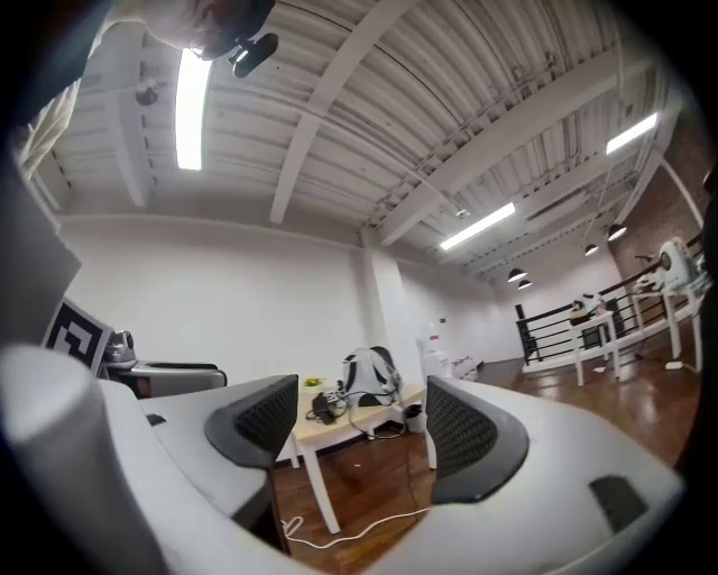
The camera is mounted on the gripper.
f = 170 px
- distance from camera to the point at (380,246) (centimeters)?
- Roughly 270.1 centimeters.
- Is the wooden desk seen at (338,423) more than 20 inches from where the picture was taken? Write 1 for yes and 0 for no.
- 1
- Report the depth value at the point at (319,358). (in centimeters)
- Roughly 182.5 centimeters.
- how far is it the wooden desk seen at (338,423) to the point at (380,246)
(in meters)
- Roughly 2.437 meters.
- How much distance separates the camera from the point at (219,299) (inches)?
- Roughly 56.2 inches.
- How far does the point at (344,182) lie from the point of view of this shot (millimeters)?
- Roughly 1888 millimeters.
